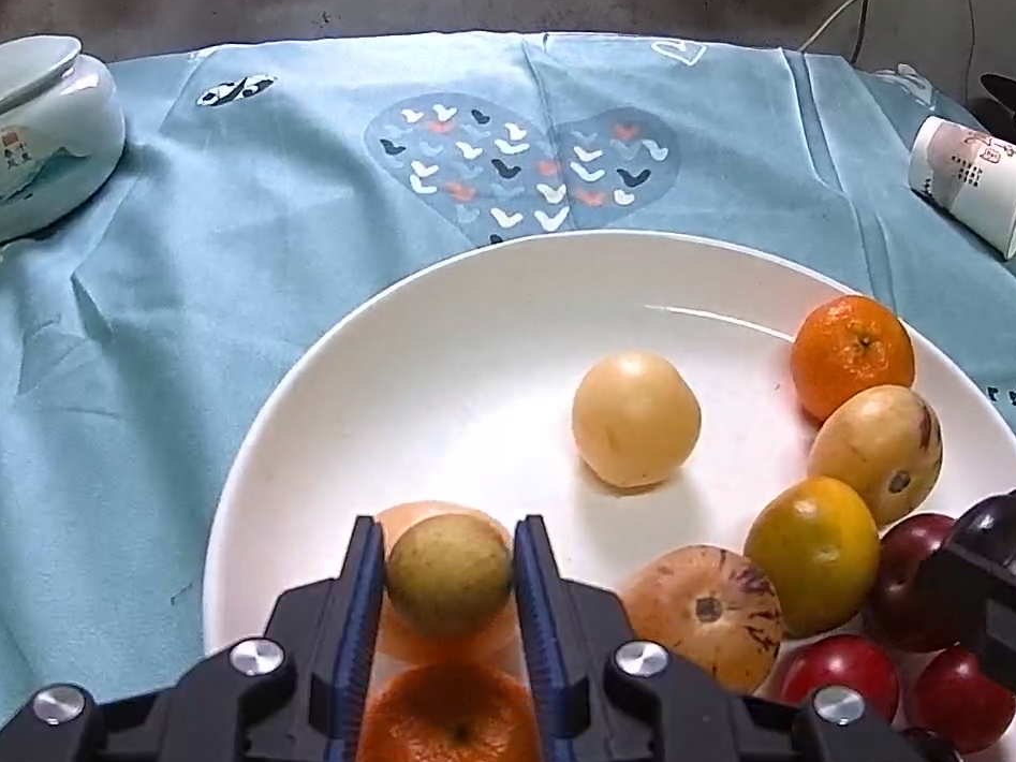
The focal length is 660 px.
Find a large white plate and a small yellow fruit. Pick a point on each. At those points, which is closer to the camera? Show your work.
Large white plate: at (442, 389), depth ≈ 21.3 cm
Small yellow fruit: at (633, 413), depth ≈ 17.8 cm
Compare the depths: 17.8 < 21.3
Answer: small yellow fruit
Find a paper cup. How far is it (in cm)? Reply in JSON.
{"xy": [984, 180], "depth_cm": 27.7}
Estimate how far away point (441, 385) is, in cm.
21.3
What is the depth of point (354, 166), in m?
0.313
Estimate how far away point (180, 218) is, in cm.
28.9
